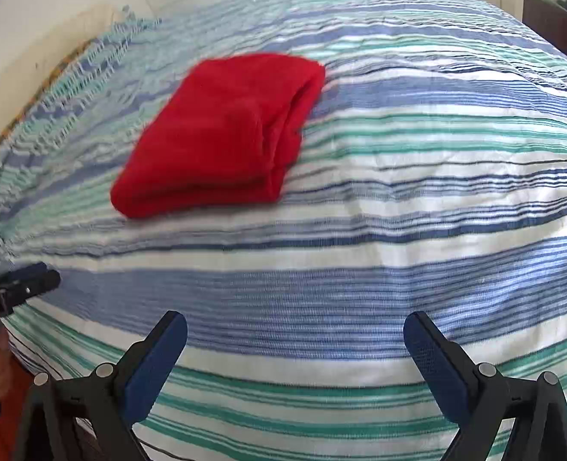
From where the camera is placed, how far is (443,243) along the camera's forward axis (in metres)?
0.133

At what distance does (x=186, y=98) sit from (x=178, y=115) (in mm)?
44

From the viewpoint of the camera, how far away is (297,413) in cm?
10.6

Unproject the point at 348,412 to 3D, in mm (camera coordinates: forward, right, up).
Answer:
(100, 30, -85)

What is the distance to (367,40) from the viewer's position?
0.958 ft

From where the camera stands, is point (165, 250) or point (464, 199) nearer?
point (464, 199)

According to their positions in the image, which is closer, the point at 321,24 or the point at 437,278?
the point at 437,278

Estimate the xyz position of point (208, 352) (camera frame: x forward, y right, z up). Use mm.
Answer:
(139, -44, -71)

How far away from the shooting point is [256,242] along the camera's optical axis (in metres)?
0.171

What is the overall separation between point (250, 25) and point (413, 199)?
0.611 metres

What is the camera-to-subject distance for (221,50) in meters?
0.434

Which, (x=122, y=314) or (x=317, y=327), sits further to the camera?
(x=122, y=314)

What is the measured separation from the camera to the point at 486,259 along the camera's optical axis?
0.118 meters

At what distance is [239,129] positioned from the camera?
0.606 feet

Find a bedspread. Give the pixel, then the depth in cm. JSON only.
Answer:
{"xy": [418, 268], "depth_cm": 13.0}

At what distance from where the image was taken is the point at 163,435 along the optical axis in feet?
0.369

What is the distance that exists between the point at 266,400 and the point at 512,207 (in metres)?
0.190

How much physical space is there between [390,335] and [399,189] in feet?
0.308
